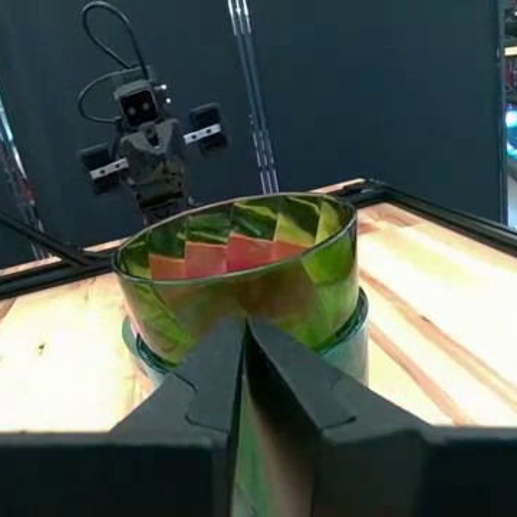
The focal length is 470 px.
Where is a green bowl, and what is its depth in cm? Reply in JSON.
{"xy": [243, 252], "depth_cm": 20.2}
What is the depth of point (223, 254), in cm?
20.2
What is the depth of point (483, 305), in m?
0.424
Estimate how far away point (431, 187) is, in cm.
153.1
